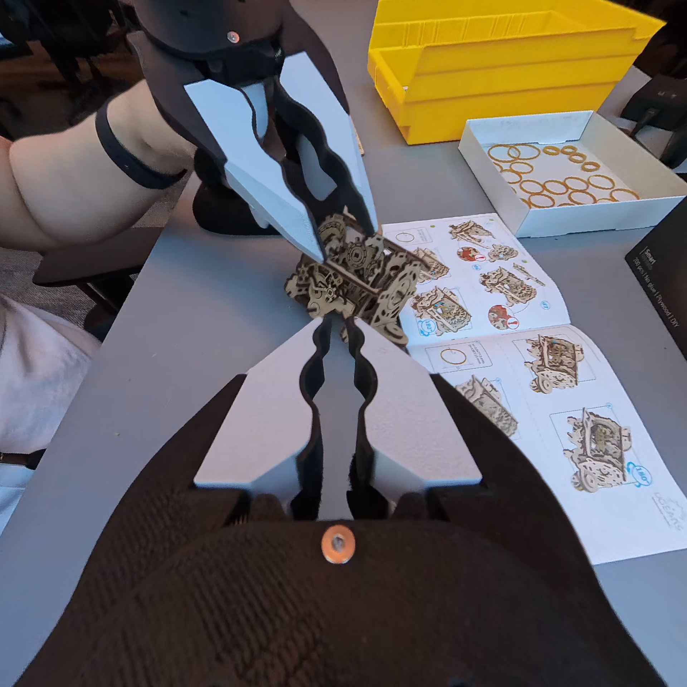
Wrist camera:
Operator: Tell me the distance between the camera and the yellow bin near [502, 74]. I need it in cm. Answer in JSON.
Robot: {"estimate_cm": 33.9}
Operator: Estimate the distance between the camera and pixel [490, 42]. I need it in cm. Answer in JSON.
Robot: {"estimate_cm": 31.0}
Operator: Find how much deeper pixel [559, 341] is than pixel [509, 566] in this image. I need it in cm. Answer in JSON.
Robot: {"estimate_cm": 17.9}
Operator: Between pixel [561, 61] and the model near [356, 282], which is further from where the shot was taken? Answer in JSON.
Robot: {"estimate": "pixel [561, 61]"}
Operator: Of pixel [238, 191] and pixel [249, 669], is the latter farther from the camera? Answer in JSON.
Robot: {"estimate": false}
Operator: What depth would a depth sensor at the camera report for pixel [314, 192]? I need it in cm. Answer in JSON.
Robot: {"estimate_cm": 20.5}
